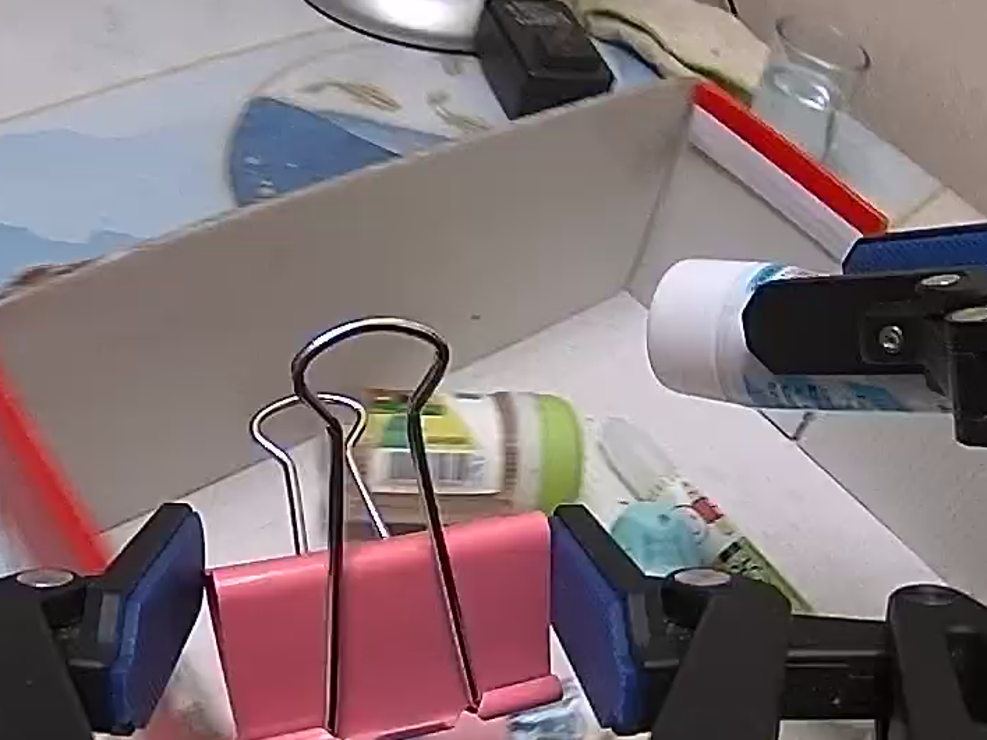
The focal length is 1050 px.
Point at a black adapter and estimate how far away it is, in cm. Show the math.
Pixel: (536, 55)
Edges: (483, 76), (586, 28)
Size in pixels = sqrt((586 - 483)**2 + (76 - 28)**2) = 114 px
True size ~ 6.1 cm
Depth = focal length * true size / size in pixels = 1050 * 6.1 / 114 = 56.2 cm
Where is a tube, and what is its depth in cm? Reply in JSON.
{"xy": [703, 326], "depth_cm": 18.7}
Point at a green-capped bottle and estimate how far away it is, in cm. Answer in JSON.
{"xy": [480, 452], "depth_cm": 31.6}
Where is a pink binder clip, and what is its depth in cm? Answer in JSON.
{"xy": [385, 633], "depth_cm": 13.7}
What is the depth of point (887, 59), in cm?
63.6
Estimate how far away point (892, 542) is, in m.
0.356
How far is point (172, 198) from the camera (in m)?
0.456
